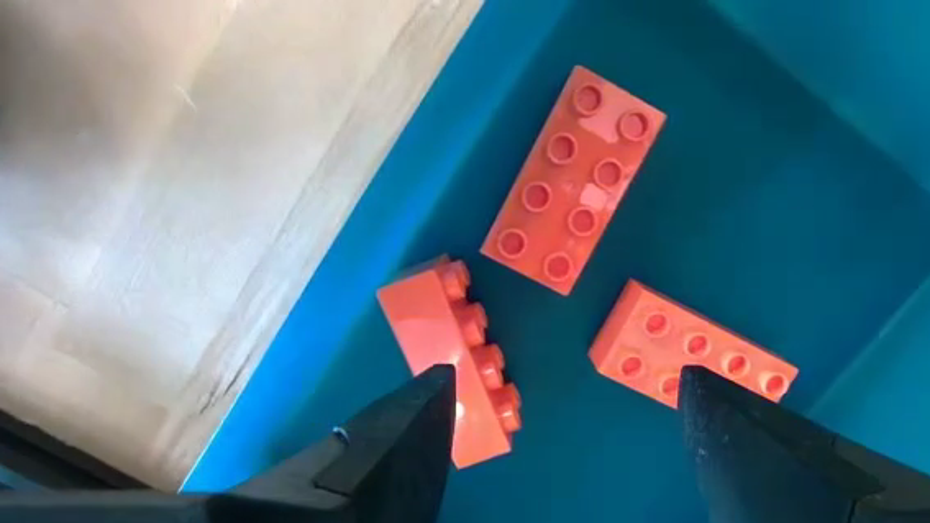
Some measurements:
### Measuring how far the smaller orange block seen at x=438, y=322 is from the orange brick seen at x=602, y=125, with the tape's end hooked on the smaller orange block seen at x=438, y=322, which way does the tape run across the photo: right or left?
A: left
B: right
B

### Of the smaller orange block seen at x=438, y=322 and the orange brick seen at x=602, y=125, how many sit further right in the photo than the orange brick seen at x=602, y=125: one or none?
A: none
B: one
A

